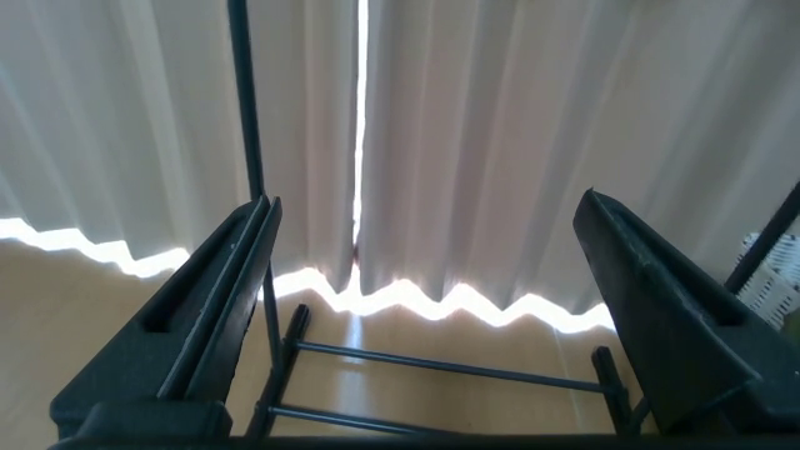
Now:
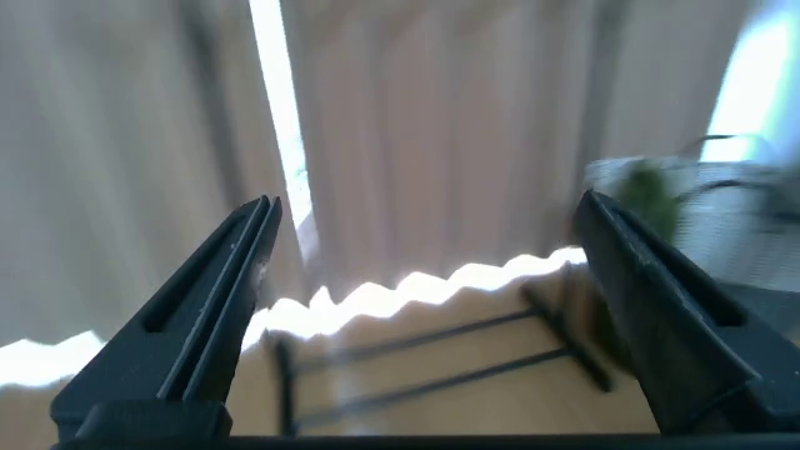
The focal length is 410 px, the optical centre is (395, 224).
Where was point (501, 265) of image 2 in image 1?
[579, 312]
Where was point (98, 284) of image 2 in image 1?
[151, 193]
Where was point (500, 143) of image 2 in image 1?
[635, 164]
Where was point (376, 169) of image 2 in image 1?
[462, 155]
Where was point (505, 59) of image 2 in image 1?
[686, 52]
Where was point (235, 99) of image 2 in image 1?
[317, 30]
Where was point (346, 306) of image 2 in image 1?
[385, 296]
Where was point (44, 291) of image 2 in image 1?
[107, 185]
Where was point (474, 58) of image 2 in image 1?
[638, 41]
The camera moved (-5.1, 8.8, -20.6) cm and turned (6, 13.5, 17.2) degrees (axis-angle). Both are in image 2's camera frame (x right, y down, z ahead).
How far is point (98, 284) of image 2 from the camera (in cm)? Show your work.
Same point in image 1: (151, 193)
Lens distortion: small
Without the rotation = (151, 193) rotated by (-6, -13.5, -17.2) degrees = (3, 339)
Disparity in x = 3 - 98 = -95 px
Pixels from centre = 3 - 395 = -392 px
Depth = (focal length · move right - pixels from centre · move ahead) / disparity = (410 · (-5.1) - (-392) · (-20.6)) / (-95) = (-2091 - 8075.2) / (-95) = -10166.2 / (-95) = 107.0 cm
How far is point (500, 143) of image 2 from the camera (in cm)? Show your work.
Same point in image 1: (635, 164)
Lens distortion: small
Without the rotation = (635, 164) rotated by (-6, -13.5, -17.2) degrees = (499, 163)
Disparity in y = 163 - 143 = 20 px
Pixels from centre = 163 - 224 = -61 px
Depth = (focal length · move down - pixels from centre · move ahead) / disparity = (410 · 8.8 - (-61) · (-20.6)) / 20 = (3608 - 1256.6) / 20 = 2351.4 / 20 = 117.6 cm
